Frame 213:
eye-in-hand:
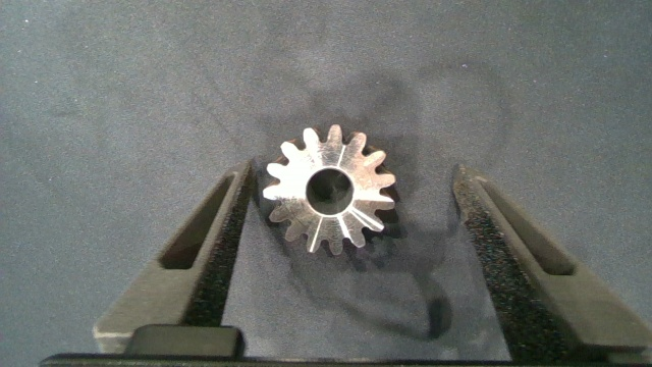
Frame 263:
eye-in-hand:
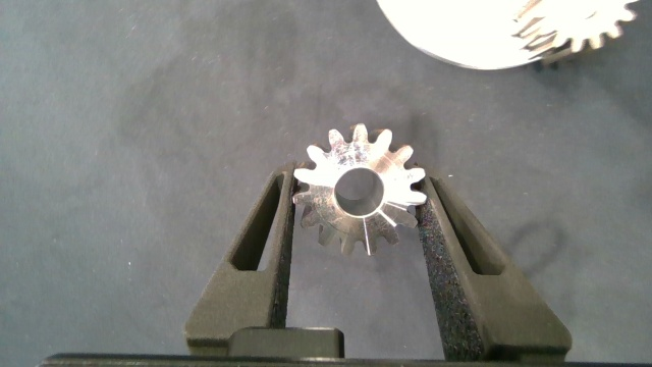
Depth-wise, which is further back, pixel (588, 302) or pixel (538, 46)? pixel (588, 302)
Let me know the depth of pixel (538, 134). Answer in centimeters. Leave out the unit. 18.4
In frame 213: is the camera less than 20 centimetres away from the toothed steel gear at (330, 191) yes
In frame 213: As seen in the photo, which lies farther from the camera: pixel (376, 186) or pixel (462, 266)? pixel (462, 266)
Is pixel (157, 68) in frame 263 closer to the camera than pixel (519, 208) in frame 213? no
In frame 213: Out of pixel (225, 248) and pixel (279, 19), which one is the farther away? pixel (279, 19)
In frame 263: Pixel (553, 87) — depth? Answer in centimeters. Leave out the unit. 18.0
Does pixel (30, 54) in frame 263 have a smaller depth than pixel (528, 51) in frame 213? no
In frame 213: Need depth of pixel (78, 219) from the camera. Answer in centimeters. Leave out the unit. 13.4
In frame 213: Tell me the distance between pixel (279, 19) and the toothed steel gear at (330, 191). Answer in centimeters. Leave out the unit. 6.5
